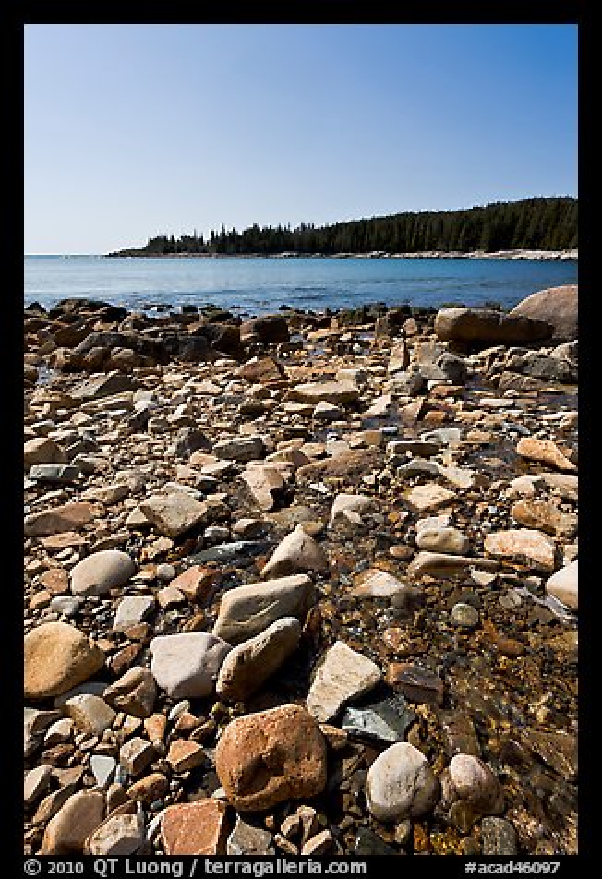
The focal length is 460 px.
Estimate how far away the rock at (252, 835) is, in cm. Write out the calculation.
Edges: (226, 843), (273, 843)
Physical span ≈ 10.6 cm
Apparent span = 273 - 226 = 47 px
Depth = focal length · physical span / apparent span = 460 · 10.6 / 47 = 103.7 cm
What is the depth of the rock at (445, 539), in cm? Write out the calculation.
Edges: (415, 537), (469, 542)
Physical span ≈ 24.4 cm
Apparent span = √((469 - 415)² + (542 - 537)²) = 54 px
Depth = focal length · physical span / apparent span = 460 · 24.4 / 54 = 207.9 cm
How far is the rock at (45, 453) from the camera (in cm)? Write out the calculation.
Edges: (24, 454), (65, 454)
Physical span ≈ 28.3 cm
Apparent span = 65 - 24 = 41 px
Depth = focal length · physical span / apparent span = 460 · 28.3 / 41 = 317.5 cm
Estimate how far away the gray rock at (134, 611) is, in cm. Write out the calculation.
Edges: (115, 611), (154, 611)
Physical span ≈ 14.7 cm
Apparent span = 154 - 115 = 39 px
Depth = focal length · physical span / apparent span = 460 · 14.7 / 39 = 173.4 cm
